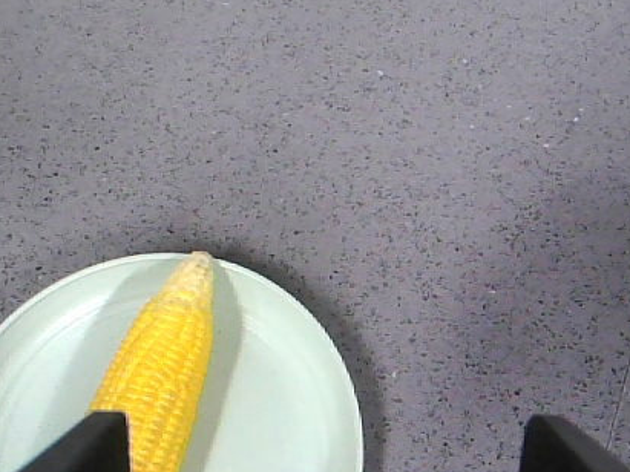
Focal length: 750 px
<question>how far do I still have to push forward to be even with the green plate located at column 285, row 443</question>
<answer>21 centimeters</answer>
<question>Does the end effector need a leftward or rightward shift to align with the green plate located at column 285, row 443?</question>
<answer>left</answer>
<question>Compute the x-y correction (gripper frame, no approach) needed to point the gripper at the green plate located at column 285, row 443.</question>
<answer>2 centimeters to the left and 13 centimeters down</answer>
